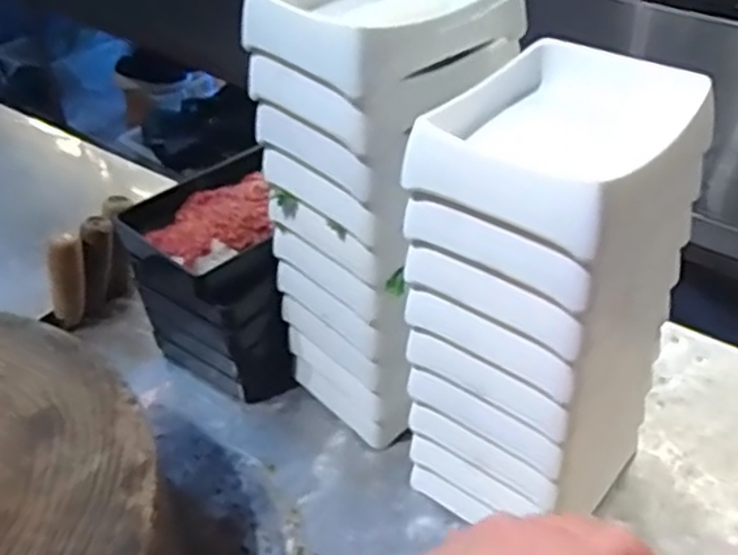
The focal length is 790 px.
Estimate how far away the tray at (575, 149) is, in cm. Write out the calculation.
Opposite edges: (416, 120), (700, 187)
Actual size ≈ 17.3 cm
Size in pixels = √((700 - 416)² + (187 - 120)²) = 292 px
Distance = focal length × actual size / size in pixels = 790 × 17.3 / 292 = 46.8 cm
